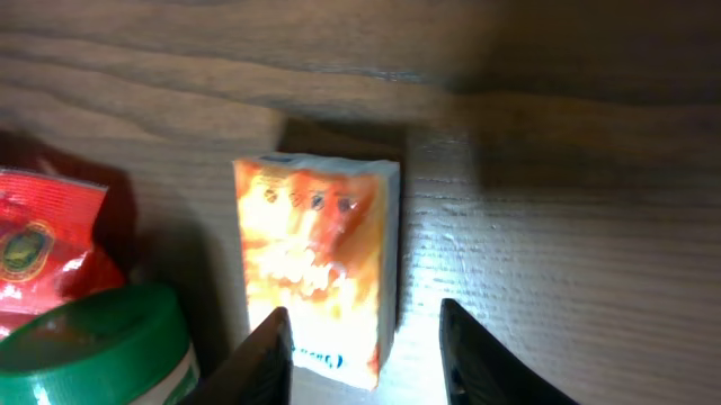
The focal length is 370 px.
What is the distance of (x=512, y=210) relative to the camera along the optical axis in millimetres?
118

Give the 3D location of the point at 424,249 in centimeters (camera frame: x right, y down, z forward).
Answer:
(2.4, 1.7, 13.1)

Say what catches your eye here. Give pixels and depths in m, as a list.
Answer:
- small orange box (316, 264): 0.114 m

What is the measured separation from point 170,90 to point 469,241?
130 mm

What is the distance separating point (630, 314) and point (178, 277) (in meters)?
0.184

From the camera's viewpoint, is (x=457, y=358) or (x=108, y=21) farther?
(x=108, y=21)

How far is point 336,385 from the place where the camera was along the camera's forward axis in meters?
0.164

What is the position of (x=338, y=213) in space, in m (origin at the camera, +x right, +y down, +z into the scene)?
(-0.005, 0.004, 0.107)

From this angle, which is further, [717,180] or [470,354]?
[717,180]

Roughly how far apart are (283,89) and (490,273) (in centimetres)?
9.8

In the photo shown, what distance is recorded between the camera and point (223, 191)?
15.3 centimetres

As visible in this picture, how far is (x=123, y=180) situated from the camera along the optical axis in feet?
0.559

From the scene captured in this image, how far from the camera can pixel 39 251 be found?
16.2cm

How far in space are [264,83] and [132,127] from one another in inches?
2.78

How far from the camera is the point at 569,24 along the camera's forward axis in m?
0.099

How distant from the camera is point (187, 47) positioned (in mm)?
139

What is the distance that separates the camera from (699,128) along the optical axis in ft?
0.317

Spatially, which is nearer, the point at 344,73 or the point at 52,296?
the point at 344,73
